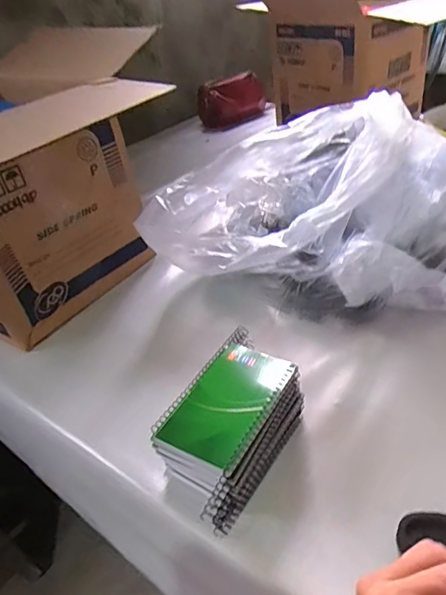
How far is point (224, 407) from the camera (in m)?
0.426
